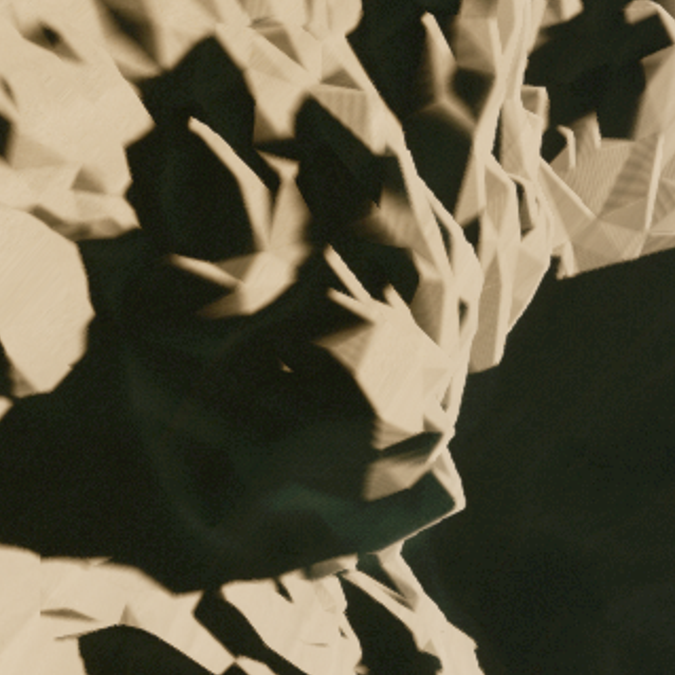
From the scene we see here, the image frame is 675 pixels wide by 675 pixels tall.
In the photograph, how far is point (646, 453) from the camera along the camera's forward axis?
2190 centimetres

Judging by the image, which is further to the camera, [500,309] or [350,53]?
[500,309]

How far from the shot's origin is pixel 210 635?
39.3ft

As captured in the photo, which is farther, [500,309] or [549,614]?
[549,614]

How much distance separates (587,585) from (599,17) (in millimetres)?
17397

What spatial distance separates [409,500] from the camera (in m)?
12.4

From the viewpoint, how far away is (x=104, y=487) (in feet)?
34.2

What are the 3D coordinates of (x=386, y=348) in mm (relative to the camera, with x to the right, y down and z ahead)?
(651, 196, 9304)

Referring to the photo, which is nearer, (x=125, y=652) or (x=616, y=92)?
(x=125, y=652)

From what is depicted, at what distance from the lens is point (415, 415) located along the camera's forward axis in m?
10.2

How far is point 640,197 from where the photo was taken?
762 inches

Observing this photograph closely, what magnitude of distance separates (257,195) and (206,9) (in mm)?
2477

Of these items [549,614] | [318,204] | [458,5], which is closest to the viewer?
[318,204]

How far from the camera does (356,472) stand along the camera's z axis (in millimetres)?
11001

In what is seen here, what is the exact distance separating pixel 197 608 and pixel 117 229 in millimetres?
7056

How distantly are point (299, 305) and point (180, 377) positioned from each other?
2046 mm

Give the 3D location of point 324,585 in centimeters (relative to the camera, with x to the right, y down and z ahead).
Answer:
(-29, 562, 1465)

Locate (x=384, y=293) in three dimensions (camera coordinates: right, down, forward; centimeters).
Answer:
(70, -61, 1058)

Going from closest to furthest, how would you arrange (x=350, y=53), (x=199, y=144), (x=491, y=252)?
(x=199, y=144)
(x=350, y=53)
(x=491, y=252)

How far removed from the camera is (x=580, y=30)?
18.4 metres

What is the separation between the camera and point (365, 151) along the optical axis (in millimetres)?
10129

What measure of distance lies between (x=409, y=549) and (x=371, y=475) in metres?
8.68

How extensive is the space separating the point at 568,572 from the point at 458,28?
59.2 ft
